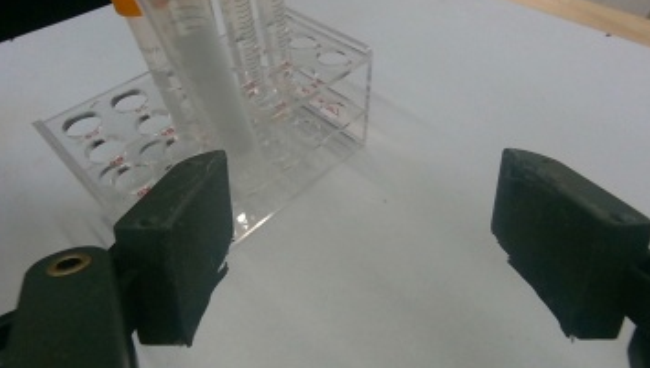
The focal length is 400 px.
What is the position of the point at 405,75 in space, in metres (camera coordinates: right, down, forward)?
(0.066, -0.088, 0.321)

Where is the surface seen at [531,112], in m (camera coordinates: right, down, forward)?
(0.152, -0.052, 0.287)

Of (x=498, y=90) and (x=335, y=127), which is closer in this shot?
(x=335, y=127)

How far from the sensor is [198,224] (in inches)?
3.23

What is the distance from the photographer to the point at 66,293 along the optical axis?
0.061 metres

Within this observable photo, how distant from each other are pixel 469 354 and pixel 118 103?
211 millimetres

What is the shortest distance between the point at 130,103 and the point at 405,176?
162 mm

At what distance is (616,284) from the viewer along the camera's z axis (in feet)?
0.230

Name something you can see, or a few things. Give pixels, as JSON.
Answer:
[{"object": "clear tube rack", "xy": [156, 123]}]

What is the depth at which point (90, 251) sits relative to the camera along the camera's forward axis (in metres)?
0.071

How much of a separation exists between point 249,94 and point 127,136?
61 mm

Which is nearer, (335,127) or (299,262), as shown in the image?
(299,262)

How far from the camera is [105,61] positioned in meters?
0.346

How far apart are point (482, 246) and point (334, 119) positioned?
0.124 meters

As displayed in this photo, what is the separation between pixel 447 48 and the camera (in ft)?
1.130

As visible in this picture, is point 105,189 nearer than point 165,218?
No

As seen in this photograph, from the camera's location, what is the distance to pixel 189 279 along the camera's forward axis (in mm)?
77

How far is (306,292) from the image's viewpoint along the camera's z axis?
0.206m
